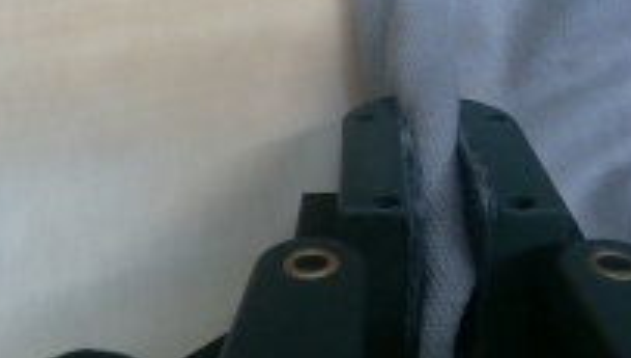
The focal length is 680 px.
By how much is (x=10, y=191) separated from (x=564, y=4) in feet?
0.321

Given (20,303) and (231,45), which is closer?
(20,303)

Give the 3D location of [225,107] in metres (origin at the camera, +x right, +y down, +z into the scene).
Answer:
(-0.015, -0.012, 0.117)

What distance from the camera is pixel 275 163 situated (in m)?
0.114

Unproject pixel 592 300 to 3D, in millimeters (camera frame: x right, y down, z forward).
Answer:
(27, 12, 65)

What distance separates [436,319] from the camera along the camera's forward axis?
8.6 centimetres

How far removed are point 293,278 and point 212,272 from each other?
0.038 m

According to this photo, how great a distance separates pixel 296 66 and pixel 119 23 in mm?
32

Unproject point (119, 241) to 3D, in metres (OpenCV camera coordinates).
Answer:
(-0.030, 0.009, 0.106)

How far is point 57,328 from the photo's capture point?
3.92 inches

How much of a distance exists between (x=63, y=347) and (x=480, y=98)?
0.238ft

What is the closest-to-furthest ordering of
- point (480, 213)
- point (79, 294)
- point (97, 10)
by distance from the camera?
point (480, 213), point (79, 294), point (97, 10)

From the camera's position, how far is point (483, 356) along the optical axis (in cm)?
8.1

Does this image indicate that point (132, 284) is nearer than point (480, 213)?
No

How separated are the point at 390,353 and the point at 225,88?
0.190 ft

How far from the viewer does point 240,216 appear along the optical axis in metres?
0.109

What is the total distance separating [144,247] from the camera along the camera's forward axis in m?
0.106

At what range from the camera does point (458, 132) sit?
3.72 inches

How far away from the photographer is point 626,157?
0.105 metres

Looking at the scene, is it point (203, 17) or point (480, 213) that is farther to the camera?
point (203, 17)

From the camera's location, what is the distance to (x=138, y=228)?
0.350 ft

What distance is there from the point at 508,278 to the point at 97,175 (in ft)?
0.216

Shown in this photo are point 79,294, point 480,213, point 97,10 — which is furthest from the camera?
point 97,10
